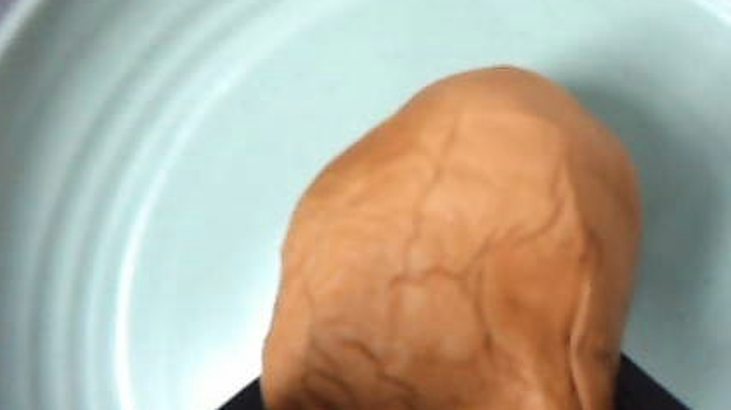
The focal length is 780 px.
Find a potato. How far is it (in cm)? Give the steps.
Position in the image: (447, 331)
Endpoints: (270, 326), (618, 363)
Apparent size = sqrt((618 - 270)^2 + (363 - 326)^2) = 350 px
Actual size ≈ 4.3 cm
Depth = focal length * actual size / apparent size = 780 * 4.3 / 350 = 9.6 cm
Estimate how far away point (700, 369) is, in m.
0.140
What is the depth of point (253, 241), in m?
0.155
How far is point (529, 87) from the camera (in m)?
0.105
